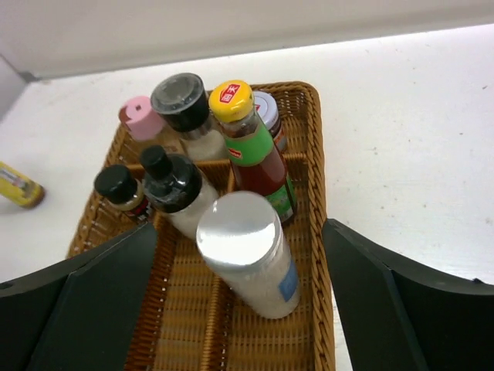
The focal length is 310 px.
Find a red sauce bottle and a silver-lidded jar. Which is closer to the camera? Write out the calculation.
Red sauce bottle: at (258, 162), depth ≈ 25.9 cm
Silver-lidded jar: at (242, 245), depth ≈ 19.9 cm
Depths: 19.9 < 25.9
Closer: silver-lidded jar
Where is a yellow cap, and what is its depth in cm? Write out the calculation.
Location: (232, 100)
Edges: (212, 111), (252, 91)
Span in the image = √((252 - 212)² + (111 - 91)²) = 45 px
Real span ≈ 3.2 cm
Depth = focal length · real span / span in the image = 310 · 3.2 / 45 = 22.0 cm
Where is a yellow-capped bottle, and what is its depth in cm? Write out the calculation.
Location: (25, 192)
Edges: (9, 199), (24, 175)
Span in the image = √((24 - 9)² + (199 - 175)²) = 28 px
Real span ≈ 4.1 cm
Depth = focal length · real span / span in the image = 310 · 4.1 / 28 = 45.4 cm
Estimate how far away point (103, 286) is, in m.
0.095
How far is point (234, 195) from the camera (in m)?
0.221
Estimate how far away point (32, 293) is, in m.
0.067
